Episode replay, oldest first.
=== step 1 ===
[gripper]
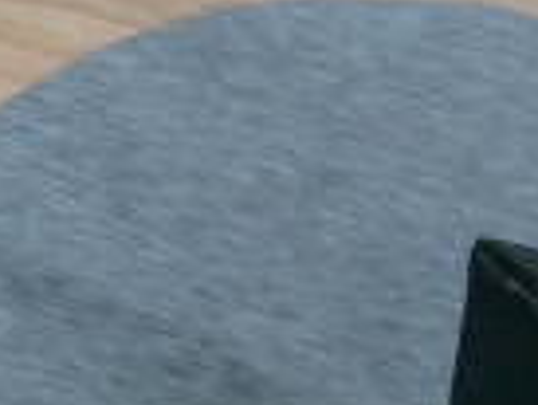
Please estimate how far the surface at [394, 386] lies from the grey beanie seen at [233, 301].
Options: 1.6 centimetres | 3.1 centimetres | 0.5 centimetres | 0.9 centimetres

3.1 centimetres

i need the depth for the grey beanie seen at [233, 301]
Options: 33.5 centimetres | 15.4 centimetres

15.4 centimetres

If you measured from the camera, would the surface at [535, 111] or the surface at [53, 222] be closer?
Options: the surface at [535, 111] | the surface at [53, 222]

the surface at [53, 222]

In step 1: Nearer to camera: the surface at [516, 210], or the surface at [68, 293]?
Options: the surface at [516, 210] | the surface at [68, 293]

the surface at [68, 293]

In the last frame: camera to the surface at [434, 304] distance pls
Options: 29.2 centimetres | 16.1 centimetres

16.1 centimetres

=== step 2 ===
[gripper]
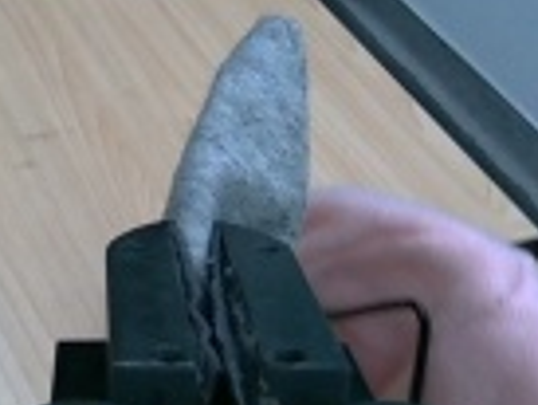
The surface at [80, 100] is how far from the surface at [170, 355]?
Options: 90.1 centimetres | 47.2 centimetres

47.2 centimetres

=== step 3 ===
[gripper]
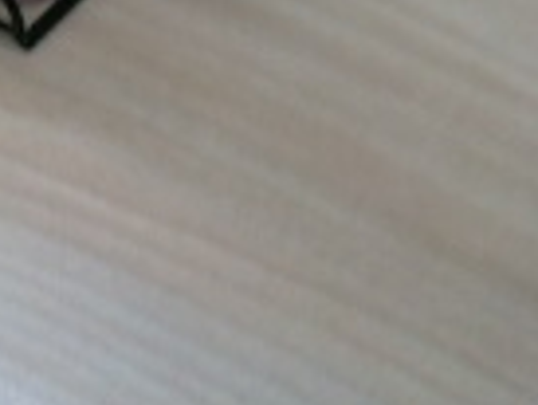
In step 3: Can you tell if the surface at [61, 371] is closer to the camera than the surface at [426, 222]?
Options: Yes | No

Yes

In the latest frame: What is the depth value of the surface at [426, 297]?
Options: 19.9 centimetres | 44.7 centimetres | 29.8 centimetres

19.9 centimetres

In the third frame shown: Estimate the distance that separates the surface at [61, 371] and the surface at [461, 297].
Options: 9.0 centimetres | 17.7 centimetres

9.0 centimetres

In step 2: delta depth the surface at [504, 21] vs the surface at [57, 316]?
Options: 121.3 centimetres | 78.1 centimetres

121.3 centimetres

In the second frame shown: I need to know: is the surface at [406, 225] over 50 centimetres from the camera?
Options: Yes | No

No

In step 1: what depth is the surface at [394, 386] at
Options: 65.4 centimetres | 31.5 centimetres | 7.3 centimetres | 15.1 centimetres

15.1 centimetres

